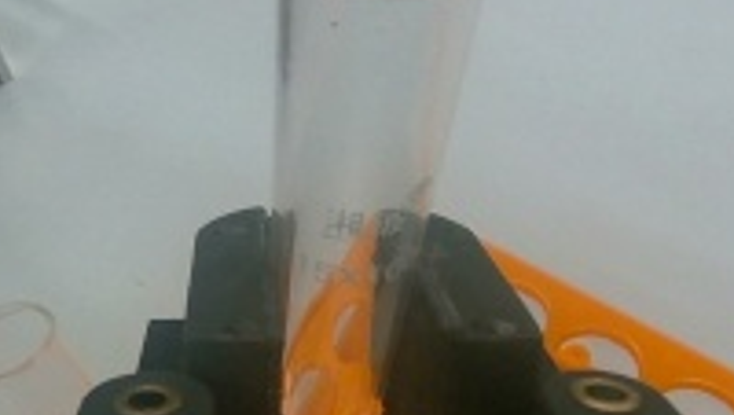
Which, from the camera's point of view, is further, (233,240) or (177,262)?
(177,262)

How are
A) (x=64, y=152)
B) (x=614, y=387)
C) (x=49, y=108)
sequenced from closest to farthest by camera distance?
1. (x=614, y=387)
2. (x=64, y=152)
3. (x=49, y=108)

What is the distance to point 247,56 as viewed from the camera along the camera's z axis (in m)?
0.348

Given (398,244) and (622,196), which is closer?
(398,244)

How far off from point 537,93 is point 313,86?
0.850ft

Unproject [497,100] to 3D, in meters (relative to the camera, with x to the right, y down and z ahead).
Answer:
(0.048, -0.039, 0.316)

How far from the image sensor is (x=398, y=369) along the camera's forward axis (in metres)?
0.090

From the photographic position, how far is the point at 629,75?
320 mm

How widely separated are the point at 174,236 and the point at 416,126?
22.1 centimetres

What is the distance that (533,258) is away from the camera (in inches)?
10.28

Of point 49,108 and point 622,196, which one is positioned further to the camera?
point 49,108

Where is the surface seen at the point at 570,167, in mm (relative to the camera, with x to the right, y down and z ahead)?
(69, -13, 289)

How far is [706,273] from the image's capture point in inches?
9.98

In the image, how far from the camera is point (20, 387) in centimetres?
10.7

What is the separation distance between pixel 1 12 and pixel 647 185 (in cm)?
30.9

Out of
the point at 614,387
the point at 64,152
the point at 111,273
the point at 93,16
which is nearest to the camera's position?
the point at 614,387

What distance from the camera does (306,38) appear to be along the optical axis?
67 mm

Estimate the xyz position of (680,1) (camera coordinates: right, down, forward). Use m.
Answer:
(0.125, -0.082, 0.350)

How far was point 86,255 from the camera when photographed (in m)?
0.274

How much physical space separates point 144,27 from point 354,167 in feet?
1.064

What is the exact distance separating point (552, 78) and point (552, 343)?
164 mm

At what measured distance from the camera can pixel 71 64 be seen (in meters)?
0.355

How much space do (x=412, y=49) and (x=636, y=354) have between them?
0.133 meters
